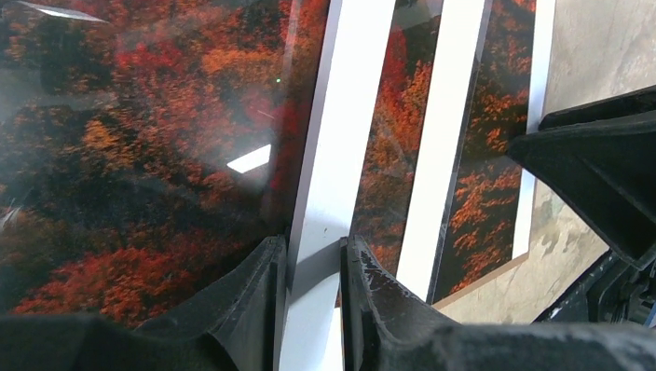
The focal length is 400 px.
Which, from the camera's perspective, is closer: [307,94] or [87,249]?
[87,249]

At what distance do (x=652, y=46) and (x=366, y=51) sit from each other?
26.6 centimetres

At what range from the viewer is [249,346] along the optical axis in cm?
7.9

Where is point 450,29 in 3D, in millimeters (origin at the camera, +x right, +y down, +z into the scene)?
(54, -69, 174)

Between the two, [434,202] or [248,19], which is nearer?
[248,19]

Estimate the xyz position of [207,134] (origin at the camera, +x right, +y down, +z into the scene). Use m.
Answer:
(-0.039, -0.016, 0.129)

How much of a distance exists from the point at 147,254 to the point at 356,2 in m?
0.11

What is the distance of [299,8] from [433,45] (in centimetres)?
6.6

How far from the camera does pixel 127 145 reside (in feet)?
0.39

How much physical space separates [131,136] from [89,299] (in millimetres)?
52

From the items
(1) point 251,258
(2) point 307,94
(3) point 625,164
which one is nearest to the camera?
(1) point 251,258

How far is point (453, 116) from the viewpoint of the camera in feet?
0.62

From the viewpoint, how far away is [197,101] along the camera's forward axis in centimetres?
12.5

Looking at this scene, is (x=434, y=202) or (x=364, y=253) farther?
(x=434, y=202)

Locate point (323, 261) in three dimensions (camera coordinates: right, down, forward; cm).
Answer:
(-0.2, 3.1, 16.4)

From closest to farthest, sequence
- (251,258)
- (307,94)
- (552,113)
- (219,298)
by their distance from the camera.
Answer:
(219,298)
(251,258)
(307,94)
(552,113)

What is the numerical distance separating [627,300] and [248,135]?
15.27 inches

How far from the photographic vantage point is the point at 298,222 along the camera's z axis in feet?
0.51

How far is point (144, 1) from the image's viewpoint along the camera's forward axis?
0.11m

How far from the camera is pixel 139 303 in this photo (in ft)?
0.43

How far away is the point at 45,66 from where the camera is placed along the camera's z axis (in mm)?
103

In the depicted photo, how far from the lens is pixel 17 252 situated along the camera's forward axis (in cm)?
11.0

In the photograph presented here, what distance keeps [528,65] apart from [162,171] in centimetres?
19.1
